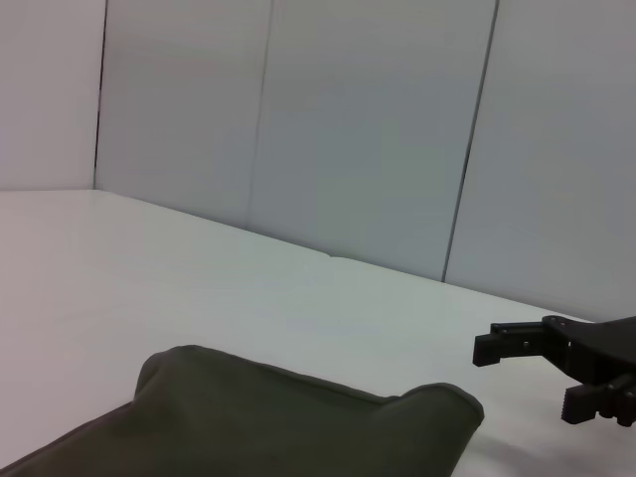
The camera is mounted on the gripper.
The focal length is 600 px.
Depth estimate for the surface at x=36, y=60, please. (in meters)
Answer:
approx. 1.113 meters
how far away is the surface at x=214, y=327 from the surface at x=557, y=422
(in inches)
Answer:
approx. 12.4 inches
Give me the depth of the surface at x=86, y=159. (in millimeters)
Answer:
approx. 1247 millimeters
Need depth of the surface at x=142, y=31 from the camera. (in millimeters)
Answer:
approx. 1160 millimeters
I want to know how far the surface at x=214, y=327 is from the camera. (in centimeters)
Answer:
approx. 58.9 centimeters
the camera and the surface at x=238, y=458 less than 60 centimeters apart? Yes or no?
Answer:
yes
